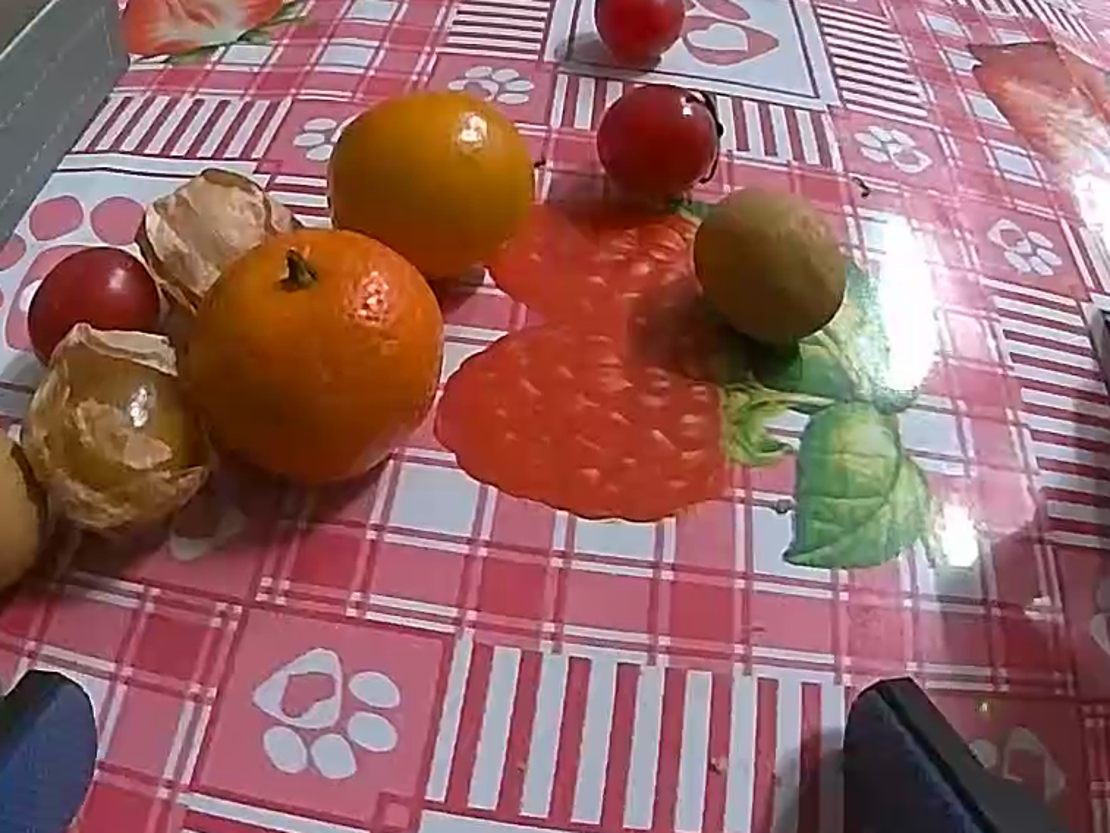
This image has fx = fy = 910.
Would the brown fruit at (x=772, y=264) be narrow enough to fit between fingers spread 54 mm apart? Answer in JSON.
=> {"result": true}
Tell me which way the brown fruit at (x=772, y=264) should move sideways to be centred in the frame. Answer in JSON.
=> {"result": "left"}
